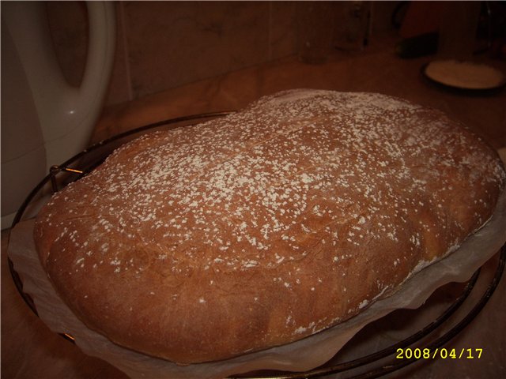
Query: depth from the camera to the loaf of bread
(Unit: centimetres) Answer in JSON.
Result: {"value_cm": 44.2}
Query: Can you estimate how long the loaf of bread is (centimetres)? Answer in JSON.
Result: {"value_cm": 30.0}
